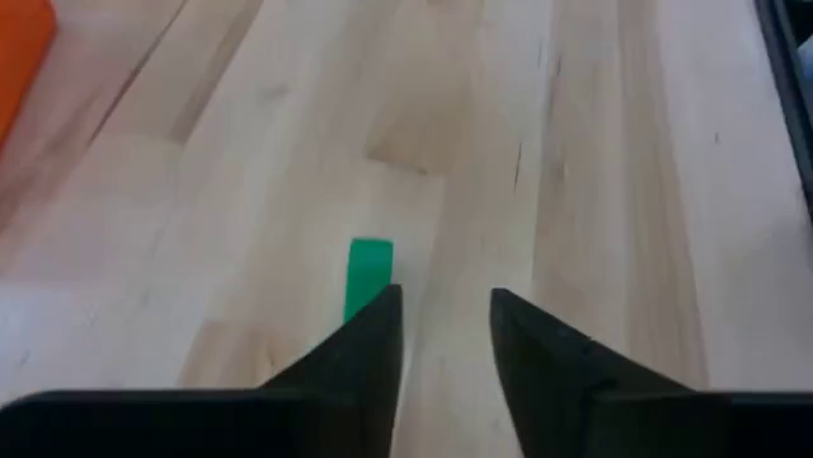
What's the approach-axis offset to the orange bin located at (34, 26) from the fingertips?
5.6 in

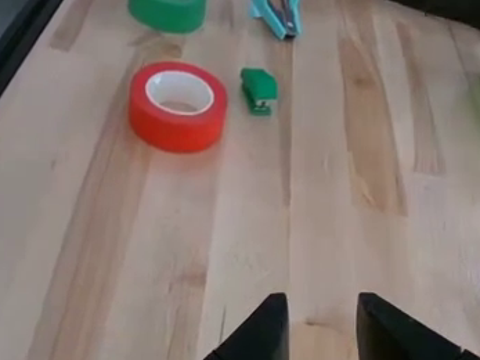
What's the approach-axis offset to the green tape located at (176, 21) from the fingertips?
11.7 in

